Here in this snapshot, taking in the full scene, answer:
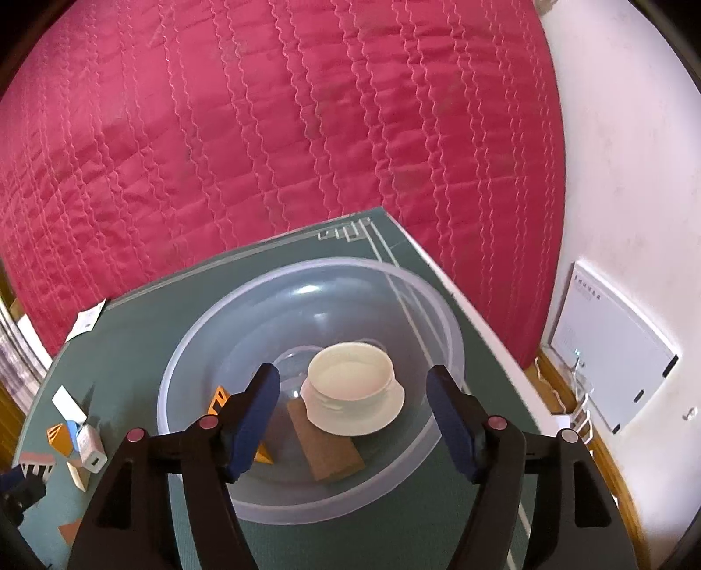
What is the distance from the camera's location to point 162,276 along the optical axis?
1.473 ft

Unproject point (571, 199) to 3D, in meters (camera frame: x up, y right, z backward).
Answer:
(0.246, 0.558, -0.483)

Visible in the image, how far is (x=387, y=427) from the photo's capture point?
0.15 m

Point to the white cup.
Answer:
(353, 388)

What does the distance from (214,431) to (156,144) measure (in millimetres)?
498

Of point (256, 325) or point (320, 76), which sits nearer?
point (256, 325)

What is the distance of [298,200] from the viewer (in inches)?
17.06

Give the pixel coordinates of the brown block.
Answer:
[326,447]

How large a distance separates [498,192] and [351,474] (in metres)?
0.55

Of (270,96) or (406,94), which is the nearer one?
(270,96)

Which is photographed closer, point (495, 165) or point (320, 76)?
point (320, 76)

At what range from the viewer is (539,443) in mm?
62

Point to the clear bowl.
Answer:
(175, 385)

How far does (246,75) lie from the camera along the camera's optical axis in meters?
0.30

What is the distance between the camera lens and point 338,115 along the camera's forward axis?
364 mm

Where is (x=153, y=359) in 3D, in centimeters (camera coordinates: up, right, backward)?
(-7.3, -23.3, -25.0)

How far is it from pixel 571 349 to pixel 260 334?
84.2 centimetres

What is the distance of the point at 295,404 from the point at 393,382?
0.06 meters

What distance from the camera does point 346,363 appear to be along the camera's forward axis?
0.16 metres

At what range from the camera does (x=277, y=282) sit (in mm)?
257
